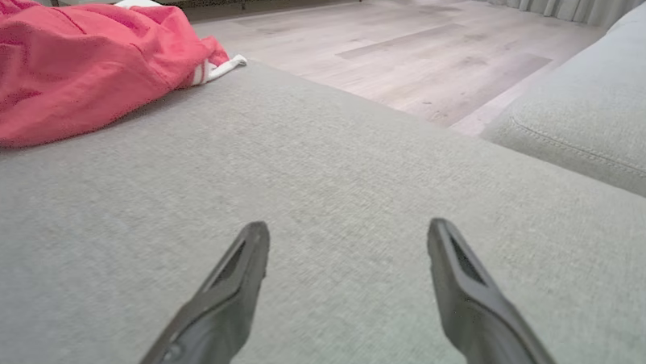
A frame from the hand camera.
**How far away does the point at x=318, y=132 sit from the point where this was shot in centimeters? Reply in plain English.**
32.0 cm from the camera.

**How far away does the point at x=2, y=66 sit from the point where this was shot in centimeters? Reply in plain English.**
27.6 cm from the camera.

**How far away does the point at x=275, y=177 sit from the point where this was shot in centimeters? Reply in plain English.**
25.9 cm from the camera.

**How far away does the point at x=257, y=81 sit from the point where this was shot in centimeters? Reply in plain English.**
42.9 cm from the camera.

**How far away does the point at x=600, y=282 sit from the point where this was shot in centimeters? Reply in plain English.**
19.0 cm from the camera.

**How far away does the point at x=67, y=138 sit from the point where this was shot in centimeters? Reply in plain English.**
29.6 cm from the camera.

